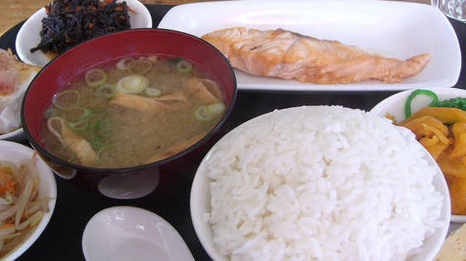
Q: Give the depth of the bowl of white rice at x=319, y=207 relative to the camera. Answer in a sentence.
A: I'd say 13.4 inches.
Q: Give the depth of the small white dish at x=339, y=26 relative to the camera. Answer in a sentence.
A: I'd say 19.6 inches.
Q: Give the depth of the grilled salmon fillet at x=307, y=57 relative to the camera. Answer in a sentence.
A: I'd say 18.1 inches.
